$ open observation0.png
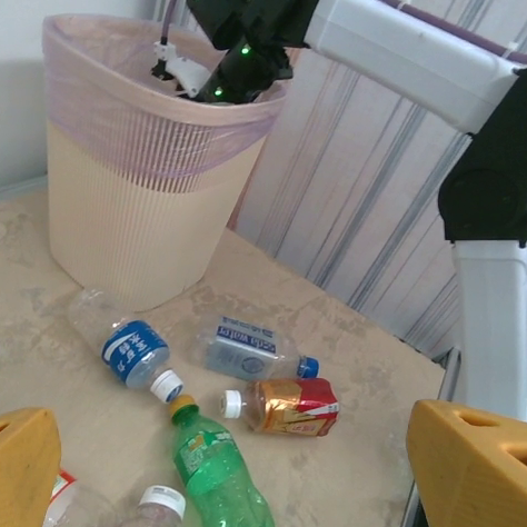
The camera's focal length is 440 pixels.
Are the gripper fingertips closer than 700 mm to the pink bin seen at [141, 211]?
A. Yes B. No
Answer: A. Yes
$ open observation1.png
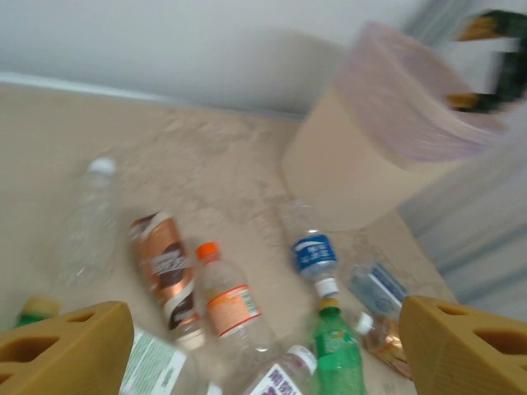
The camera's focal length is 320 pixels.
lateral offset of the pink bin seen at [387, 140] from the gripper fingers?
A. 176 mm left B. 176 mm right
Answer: B. 176 mm right
